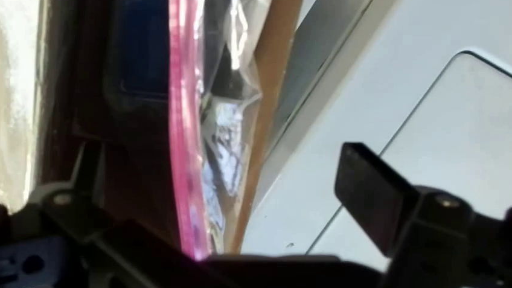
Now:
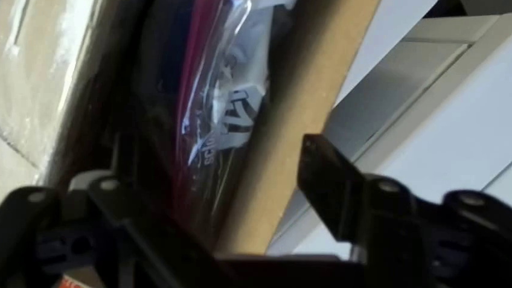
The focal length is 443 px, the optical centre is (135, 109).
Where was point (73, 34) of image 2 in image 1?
[24, 91]
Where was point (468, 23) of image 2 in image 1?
out of view
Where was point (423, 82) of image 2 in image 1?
[361, 3]
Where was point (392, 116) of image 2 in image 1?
[338, 43]
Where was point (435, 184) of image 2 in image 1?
[385, 99]
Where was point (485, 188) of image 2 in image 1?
[428, 92]
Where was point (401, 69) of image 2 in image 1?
out of view
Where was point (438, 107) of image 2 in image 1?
[377, 29]
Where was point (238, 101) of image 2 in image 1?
moved
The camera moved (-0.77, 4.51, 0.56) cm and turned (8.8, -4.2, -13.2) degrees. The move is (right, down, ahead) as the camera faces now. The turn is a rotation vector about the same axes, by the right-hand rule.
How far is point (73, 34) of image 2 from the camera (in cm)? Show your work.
Match in image 1: (24, 91)
Lens distortion: small
With the camera's turn undone = (24, 91) rotated by (-8.8, 4.2, 13.2) degrees = (57, 138)
Shift in y = 138 − 34 = 104 px
Pixels from centre = 138 − 109 = 29 px
Depth = (focal length × move down − pixels from centre × move ahead) / shift = (443 × 4.51 − 29 × 0.56) / 104 = (1997.93 − 16.24) / 104 = 1981.69 / 104 = 19.1 cm
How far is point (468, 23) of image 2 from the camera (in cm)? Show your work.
Match in image 1: out of view, so can't triangulate
Depth ≈ 43.6 cm
